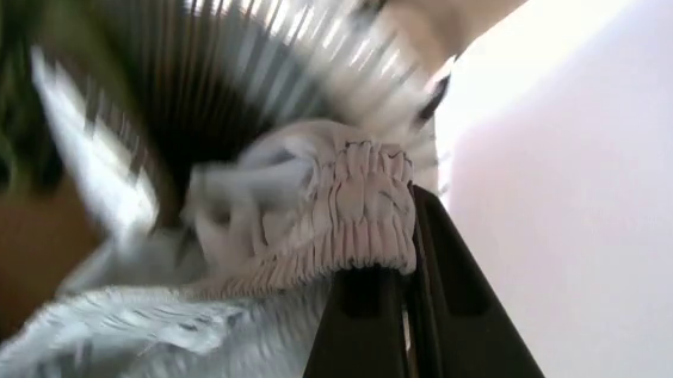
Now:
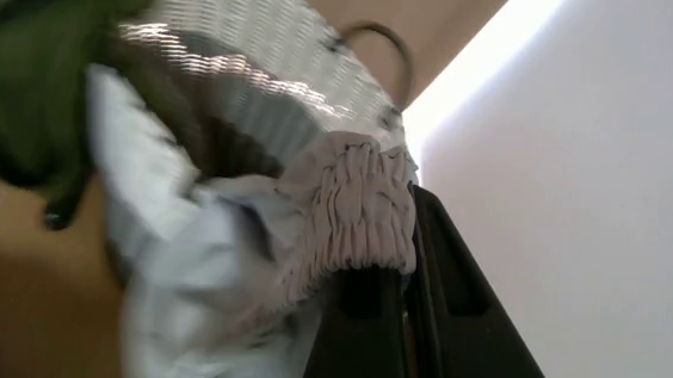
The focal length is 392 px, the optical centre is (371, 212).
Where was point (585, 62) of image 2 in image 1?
out of view
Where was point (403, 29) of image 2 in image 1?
out of view
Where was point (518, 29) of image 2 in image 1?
out of view
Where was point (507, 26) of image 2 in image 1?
out of view
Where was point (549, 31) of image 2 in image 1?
out of view
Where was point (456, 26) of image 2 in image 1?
out of view
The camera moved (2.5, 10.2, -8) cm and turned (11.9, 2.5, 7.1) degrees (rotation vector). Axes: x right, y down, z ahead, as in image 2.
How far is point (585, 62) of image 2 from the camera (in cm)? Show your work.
Match in image 1: out of view, so can't triangulate
Depth by eye ≈ 68.8 cm
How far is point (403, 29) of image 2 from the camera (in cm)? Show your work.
Match in image 1: out of view, so can't triangulate
Depth by eye ≈ 90.0 cm
